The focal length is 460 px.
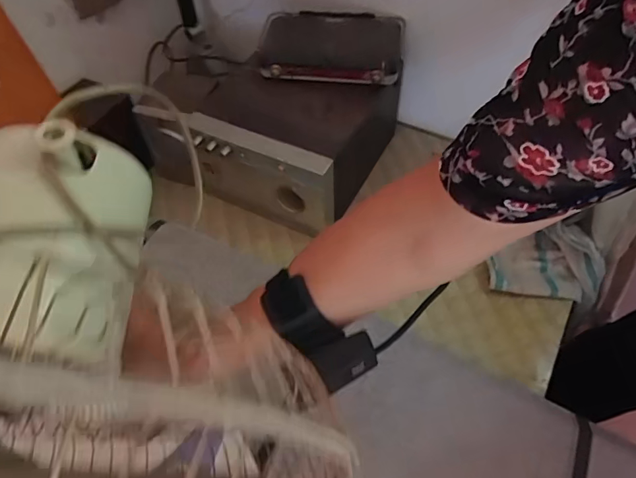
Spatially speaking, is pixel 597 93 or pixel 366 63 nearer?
pixel 597 93

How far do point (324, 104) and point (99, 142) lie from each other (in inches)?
17.72

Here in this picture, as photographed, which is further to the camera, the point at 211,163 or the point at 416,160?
the point at 416,160

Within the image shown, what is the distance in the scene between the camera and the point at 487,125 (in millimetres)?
262

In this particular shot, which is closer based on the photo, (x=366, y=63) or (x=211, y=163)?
(x=211, y=163)

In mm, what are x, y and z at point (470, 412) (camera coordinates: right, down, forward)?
(169, 192, 512)

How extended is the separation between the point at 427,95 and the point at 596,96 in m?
0.662

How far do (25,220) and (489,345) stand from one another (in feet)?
1.787

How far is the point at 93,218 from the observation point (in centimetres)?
22.2

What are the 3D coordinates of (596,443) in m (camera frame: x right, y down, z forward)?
(0.288, 0.212, 0.479)

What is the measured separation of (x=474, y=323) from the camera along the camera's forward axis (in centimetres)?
60.8

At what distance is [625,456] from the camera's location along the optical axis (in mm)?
467

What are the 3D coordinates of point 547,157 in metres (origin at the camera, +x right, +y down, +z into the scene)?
(0.118, -0.042, 0.238)

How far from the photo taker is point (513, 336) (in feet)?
1.974

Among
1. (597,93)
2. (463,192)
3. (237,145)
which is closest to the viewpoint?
(597,93)

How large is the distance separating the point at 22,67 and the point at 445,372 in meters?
0.595

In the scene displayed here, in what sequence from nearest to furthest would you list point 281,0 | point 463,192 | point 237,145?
point 463,192, point 237,145, point 281,0

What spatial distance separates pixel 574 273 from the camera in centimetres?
63.7

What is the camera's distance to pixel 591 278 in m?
0.635

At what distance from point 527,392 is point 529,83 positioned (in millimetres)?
421

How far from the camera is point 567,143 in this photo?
229 millimetres

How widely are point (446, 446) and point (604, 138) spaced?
1.251 ft

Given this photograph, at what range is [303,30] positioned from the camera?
0.721 m
